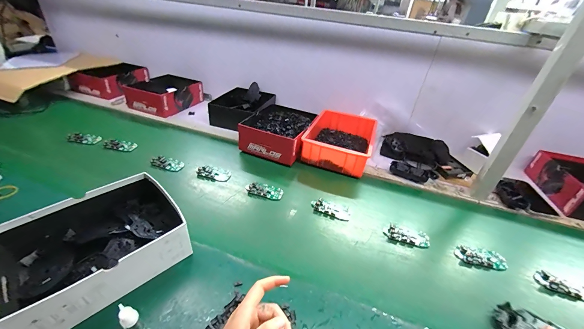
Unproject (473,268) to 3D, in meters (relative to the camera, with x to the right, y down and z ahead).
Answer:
(0.386, 0.220, 0.532)

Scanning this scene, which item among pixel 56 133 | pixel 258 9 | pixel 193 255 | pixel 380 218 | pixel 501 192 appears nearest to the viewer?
pixel 193 255

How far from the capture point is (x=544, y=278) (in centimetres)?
51.5

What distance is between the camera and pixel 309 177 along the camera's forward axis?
0.739m

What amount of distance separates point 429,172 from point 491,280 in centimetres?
32.1

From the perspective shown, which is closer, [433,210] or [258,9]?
[433,210]

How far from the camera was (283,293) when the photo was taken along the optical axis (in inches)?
17.50

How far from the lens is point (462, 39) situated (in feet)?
2.474

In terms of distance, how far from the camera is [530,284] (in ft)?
1.676

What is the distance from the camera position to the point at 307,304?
432 millimetres

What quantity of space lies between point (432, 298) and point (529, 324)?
0.145 meters

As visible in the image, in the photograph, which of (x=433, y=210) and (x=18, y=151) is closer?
(x=433, y=210)

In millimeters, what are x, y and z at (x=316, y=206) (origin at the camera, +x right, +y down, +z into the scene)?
(62, 104, 628)

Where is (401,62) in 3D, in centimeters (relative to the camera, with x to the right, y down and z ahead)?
(38.2, -35.3, 87.2)

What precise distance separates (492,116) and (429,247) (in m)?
0.553

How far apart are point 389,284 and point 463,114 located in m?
0.680

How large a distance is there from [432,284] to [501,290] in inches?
5.10

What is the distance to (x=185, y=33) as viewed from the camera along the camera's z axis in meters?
1.285

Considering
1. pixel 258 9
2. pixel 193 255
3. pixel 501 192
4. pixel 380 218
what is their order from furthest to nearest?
pixel 258 9
pixel 501 192
pixel 380 218
pixel 193 255

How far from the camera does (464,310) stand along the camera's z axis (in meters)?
0.454

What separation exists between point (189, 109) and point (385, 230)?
88.3 cm

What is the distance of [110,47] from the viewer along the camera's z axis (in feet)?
4.090

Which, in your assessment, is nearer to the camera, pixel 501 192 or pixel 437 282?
pixel 437 282
